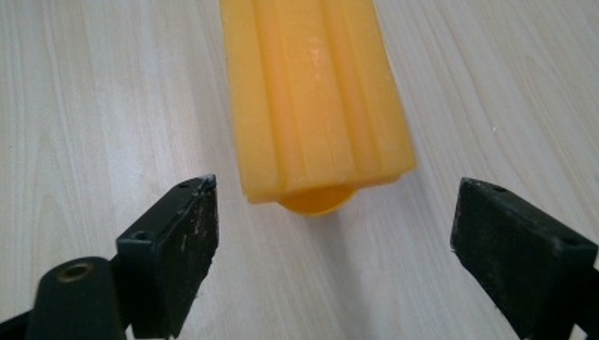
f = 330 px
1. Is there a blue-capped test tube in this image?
no
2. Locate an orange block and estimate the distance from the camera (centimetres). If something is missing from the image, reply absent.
(316, 96), 13.5cm
